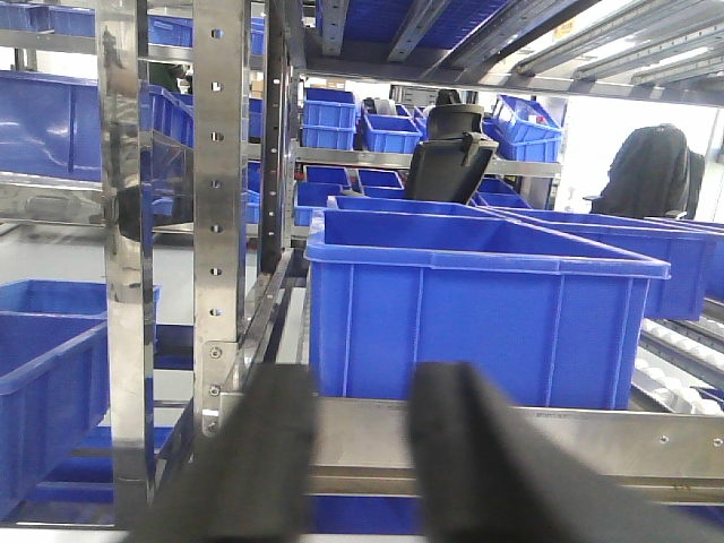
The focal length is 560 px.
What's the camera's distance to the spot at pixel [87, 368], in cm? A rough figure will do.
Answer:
83 cm
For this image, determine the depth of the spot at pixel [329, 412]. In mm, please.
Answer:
542 mm
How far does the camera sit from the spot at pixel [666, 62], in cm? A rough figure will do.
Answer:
141 cm
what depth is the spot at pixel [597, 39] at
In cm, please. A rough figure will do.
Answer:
111 cm
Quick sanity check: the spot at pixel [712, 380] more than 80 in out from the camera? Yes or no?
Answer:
no
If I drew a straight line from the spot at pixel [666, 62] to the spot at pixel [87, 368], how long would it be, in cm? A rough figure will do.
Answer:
146 cm
